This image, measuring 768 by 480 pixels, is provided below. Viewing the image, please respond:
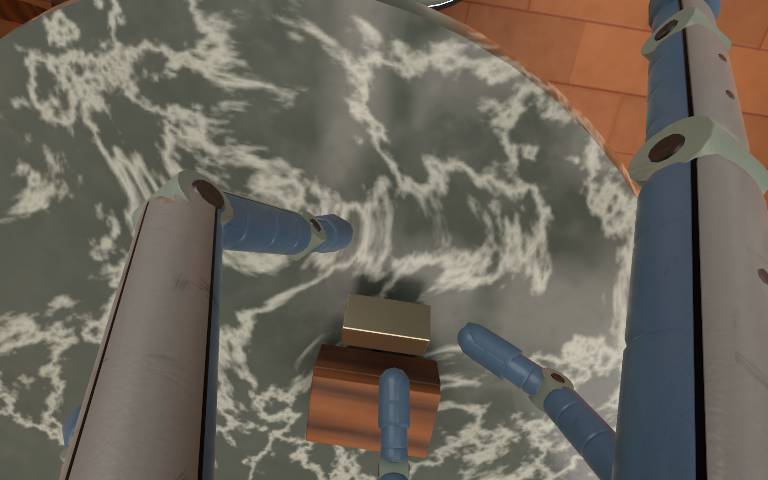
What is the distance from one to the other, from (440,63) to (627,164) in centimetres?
111.9

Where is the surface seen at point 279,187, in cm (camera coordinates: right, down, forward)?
(-12.7, -6.4, 42.9)

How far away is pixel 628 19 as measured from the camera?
1.07 meters

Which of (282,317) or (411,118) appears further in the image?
(282,317)

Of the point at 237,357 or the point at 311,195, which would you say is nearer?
the point at 311,195

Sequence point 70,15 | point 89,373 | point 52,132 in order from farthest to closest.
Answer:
point 89,373
point 52,132
point 70,15

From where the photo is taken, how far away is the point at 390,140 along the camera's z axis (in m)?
0.41

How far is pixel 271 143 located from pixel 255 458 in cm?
48.8

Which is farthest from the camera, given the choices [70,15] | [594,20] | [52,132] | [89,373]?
[594,20]

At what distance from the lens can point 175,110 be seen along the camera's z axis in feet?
1.33

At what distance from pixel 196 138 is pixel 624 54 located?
1273mm

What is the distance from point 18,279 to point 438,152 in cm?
58.4

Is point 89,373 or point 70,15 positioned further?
point 89,373

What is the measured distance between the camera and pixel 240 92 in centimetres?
39.9

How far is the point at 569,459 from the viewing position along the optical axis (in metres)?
0.54

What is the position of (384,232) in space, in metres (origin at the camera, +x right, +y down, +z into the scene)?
(0.001, -0.009, 0.442)

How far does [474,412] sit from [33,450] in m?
0.71

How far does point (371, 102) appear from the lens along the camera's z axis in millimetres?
397

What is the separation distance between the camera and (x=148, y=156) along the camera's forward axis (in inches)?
16.67

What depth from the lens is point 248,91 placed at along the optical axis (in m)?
0.40

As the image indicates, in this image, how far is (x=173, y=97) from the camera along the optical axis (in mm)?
403

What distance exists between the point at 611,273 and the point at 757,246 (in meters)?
0.47

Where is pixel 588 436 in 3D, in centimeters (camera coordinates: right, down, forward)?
(6.7, 6.5, 11.6)
